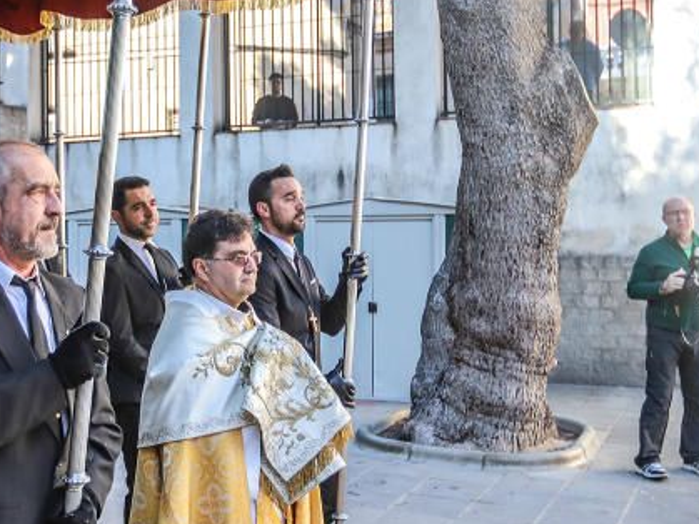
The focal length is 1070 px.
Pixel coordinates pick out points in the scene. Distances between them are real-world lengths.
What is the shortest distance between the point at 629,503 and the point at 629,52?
6.95m

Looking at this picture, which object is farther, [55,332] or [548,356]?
[548,356]

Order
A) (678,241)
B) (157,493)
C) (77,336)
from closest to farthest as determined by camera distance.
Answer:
(77,336) → (157,493) → (678,241)

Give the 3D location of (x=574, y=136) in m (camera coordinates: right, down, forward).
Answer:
(1.74, -0.99, 8.74)

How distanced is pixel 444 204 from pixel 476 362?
4161 mm

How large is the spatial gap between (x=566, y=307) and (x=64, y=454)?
10436 mm

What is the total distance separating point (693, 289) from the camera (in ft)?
26.5

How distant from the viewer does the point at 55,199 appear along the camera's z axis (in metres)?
2.57

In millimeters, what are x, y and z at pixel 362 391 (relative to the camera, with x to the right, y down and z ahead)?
(131, 1456, 12227)

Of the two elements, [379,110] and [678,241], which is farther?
[379,110]

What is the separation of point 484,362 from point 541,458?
0.87 m

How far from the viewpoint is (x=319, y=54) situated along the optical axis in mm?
13496

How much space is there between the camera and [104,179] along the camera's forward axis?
8.55 ft

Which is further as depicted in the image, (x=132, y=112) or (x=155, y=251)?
(x=132, y=112)

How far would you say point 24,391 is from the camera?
7.56ft

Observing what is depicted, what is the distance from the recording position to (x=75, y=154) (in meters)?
14.3

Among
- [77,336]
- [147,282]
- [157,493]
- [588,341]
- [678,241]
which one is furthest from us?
[588,341]

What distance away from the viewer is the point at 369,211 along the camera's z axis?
41.1 feet

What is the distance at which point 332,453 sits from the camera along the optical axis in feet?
11.0

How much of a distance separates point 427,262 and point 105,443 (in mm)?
9659

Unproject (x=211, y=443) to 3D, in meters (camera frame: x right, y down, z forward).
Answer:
(-0.42, 0.55, 3.24)

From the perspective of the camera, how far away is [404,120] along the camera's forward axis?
12.9m

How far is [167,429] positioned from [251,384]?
0.29 m
